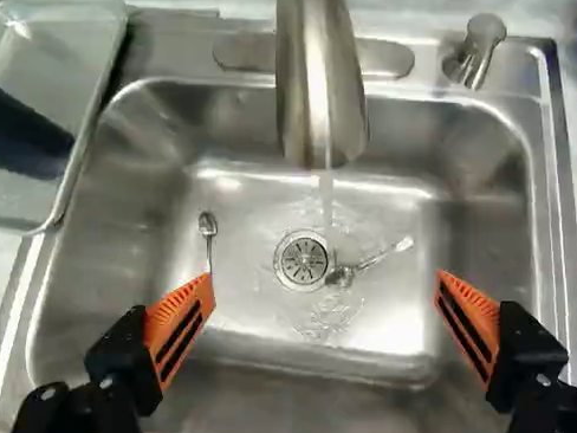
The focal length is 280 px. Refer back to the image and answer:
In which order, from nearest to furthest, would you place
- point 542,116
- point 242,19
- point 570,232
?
point 570,232, point 542,116, point 242,19

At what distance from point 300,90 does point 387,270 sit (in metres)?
0.42

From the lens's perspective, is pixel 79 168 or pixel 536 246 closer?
pixel 536 246

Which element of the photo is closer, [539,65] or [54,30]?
[539,65]

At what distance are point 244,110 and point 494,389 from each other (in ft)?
1.38

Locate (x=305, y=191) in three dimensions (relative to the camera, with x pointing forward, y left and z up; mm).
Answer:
(537, -33, 48)

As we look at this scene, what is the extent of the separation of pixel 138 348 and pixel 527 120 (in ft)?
1.40

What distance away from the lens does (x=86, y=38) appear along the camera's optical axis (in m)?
0.42

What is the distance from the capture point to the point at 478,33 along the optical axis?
27.6 cm

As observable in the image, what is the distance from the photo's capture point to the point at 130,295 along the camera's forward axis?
1.499 feet

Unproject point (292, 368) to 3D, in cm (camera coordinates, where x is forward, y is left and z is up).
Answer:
(45.8, -0.8, -24.4)

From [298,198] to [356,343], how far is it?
275 mm

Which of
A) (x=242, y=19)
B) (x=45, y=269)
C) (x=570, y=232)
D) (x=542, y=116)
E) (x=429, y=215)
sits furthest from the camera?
(x=429, y=215)

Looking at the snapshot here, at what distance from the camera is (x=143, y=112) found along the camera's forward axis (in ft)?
1.43

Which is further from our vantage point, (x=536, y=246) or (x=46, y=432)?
(x=536, y=246)

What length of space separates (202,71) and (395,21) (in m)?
0.27

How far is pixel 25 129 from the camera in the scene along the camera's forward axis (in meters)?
0.33

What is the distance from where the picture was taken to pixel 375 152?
1.505ft

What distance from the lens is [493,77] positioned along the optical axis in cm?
32.4

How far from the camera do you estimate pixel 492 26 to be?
27.4 cm

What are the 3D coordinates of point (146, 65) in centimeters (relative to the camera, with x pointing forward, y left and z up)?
(40.6, 19.2, 20.5)

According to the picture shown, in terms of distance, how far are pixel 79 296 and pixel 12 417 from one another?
0.13 m

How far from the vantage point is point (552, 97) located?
0.30 m
